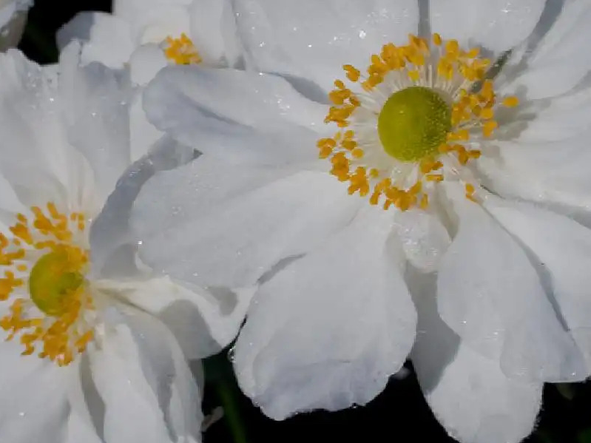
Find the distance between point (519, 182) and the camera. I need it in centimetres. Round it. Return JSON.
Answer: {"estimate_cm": 19}
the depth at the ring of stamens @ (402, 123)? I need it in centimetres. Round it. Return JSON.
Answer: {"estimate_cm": 20}
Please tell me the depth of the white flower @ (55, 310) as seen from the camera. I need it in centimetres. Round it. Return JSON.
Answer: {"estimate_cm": 21}
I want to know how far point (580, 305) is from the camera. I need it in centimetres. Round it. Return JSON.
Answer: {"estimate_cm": 18}
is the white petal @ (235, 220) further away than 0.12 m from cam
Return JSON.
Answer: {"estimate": true}
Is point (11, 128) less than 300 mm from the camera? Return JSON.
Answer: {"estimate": true}
